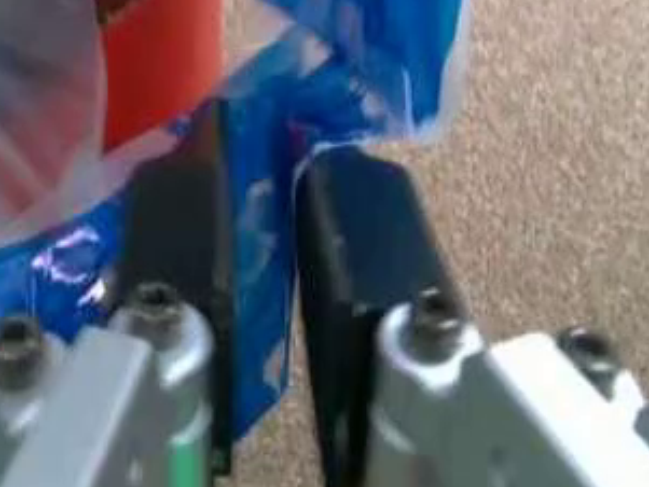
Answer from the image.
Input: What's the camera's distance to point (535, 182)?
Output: 37.3 cm.
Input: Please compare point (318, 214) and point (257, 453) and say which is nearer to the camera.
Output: Point (318, 214).
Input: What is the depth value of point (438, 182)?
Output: 38.2 cm.
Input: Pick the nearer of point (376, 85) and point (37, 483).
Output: Point (37, 483).
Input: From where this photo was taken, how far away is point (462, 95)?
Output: 39.7 cm.
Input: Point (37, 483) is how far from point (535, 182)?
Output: 33.7 cm.
